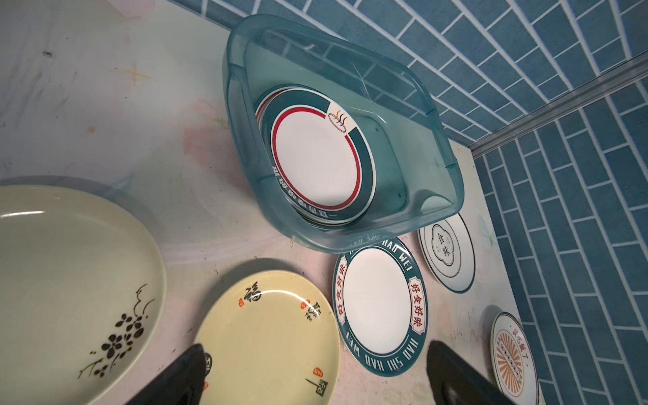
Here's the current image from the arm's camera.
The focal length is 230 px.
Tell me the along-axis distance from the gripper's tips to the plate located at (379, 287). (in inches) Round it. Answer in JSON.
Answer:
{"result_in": 8}
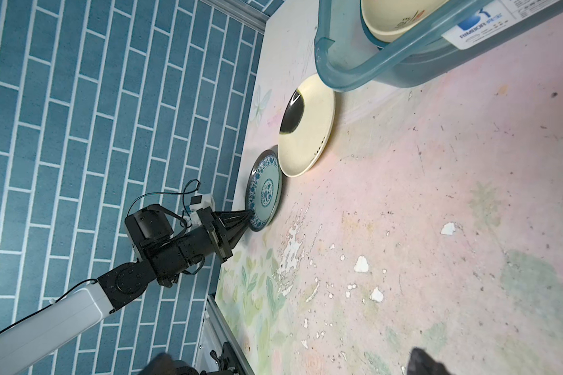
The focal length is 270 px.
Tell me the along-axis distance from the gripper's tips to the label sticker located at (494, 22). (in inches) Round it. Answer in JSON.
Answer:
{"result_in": 6}
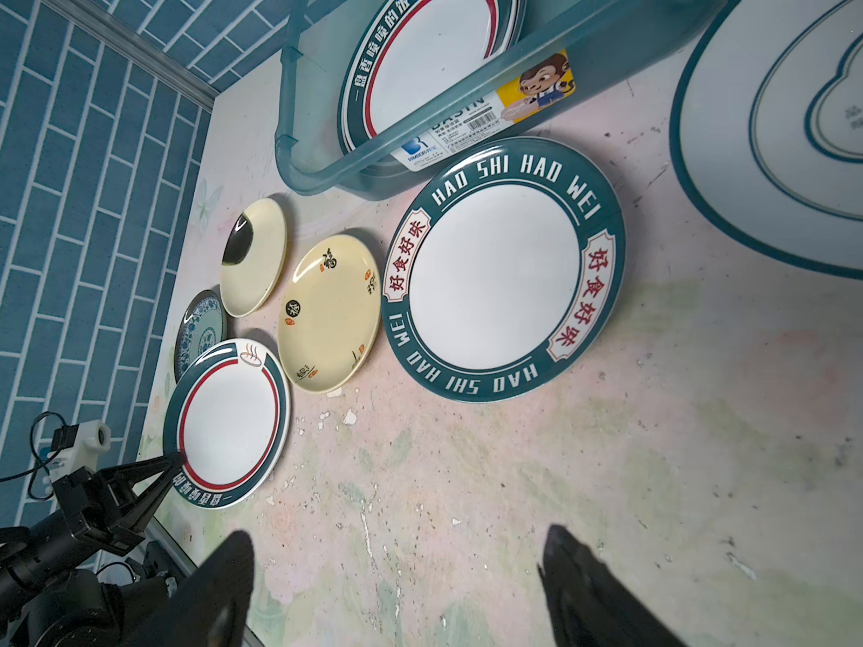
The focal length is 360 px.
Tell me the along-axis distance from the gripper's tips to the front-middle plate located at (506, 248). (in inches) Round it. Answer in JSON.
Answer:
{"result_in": 8}
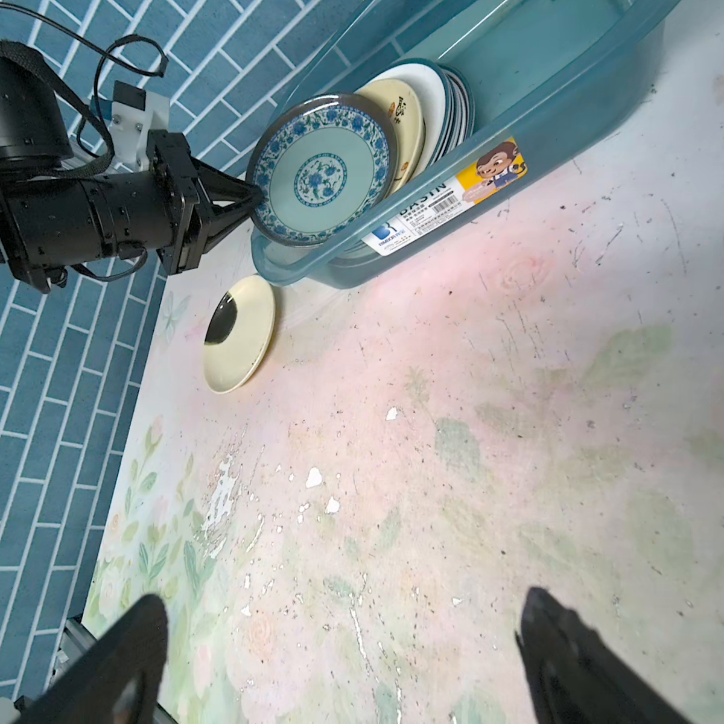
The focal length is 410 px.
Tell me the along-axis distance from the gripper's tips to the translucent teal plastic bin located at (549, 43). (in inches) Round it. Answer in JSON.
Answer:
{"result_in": 14}
